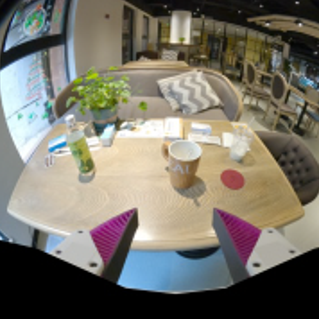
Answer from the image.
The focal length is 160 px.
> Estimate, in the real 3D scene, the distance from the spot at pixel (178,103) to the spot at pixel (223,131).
Roughly 755 mm.
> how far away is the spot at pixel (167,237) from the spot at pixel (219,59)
Roughly 6504 mm.
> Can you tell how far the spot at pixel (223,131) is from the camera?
Roughly 716 mm.
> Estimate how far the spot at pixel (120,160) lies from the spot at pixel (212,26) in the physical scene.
Roughly 6409 mm.
